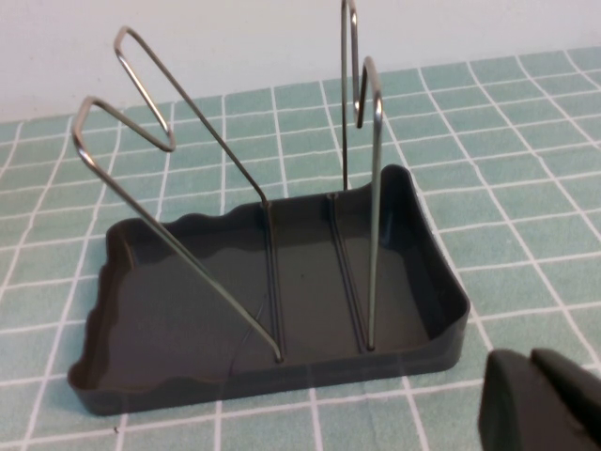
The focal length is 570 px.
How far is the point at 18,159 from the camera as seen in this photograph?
509 millimetres

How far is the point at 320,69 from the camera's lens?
1.886ft

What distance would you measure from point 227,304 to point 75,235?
0.463ft

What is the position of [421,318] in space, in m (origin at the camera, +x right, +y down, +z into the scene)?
(0.072, 0.047, 0.337)

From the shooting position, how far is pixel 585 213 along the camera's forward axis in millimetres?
400

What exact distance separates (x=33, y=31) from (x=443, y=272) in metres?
0.426

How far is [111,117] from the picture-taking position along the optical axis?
1.813 ft

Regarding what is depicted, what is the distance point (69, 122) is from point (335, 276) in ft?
1.105

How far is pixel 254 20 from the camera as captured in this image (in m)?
0.535

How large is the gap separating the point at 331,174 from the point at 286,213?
0.080m

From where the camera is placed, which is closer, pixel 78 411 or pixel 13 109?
pixel 78 411

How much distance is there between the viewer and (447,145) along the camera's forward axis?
47.8 cm

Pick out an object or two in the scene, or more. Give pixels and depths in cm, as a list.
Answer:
- dark grey tray [189,320]: 34.6 cm

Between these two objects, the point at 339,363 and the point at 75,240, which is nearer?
the point at 339,363

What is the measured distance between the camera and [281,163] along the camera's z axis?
0.476 meters

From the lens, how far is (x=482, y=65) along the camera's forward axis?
579 mm

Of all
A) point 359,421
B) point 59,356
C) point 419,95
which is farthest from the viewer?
point 419,95

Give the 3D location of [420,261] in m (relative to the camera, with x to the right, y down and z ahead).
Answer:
(0.078, 0.015, 0.368)
